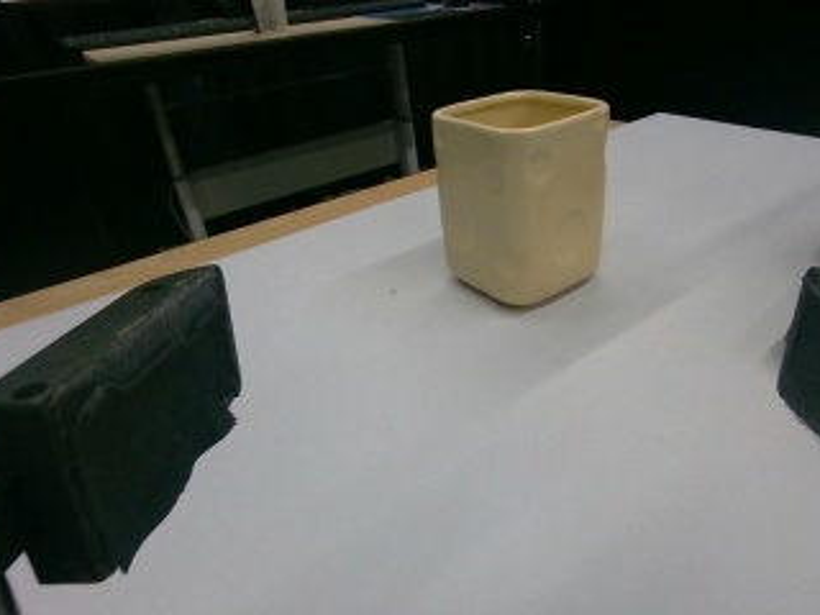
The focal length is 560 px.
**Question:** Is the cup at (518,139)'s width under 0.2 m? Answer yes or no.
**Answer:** Yes.

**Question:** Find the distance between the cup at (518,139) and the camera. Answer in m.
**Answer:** 0.28 m.

